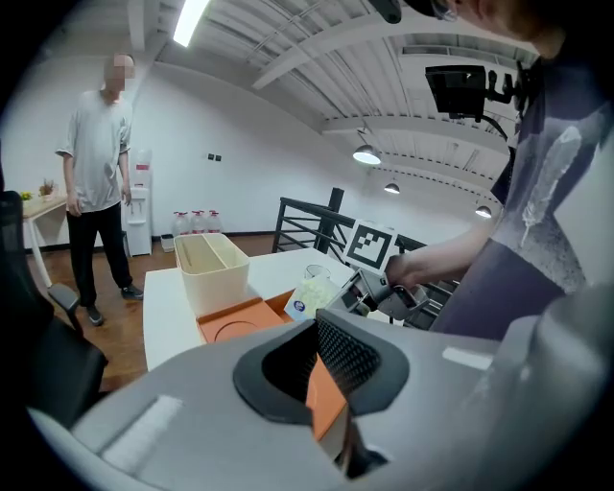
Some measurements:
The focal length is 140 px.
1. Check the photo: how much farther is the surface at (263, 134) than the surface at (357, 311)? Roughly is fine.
1.9 m
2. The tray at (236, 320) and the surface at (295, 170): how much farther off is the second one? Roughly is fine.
2.6 m
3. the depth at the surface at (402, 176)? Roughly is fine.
3.6 m
